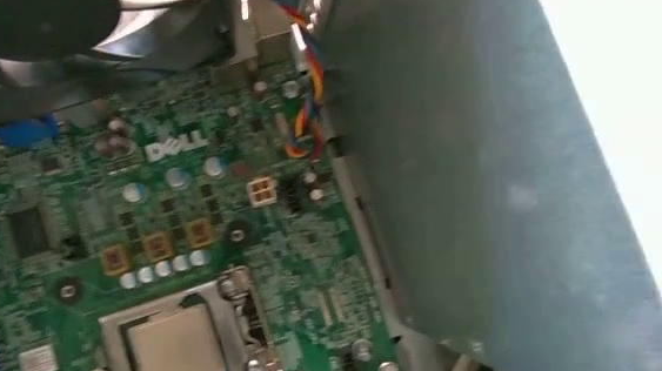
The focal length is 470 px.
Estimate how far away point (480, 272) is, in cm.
12.4
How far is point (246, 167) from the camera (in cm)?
20.9
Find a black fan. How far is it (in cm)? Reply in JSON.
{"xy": [22, 20], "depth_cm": 10.5}
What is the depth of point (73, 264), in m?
0.199
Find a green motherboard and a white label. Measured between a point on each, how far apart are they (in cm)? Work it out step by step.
Green motherboard: at (164, 264), depth ≈ 19.7 cm
White label: at (39, 363), depth ≈ 19.3 cm
Gap in the image plane ≈ 6.6 cm
Depth gap = 19.7 - 19.3 = 0.4 cm
Distance = sqrt(gap in the image plane^2 + depth gap^2) = sqrt(6.6^2 + 0.4^2) = 6.6 cm
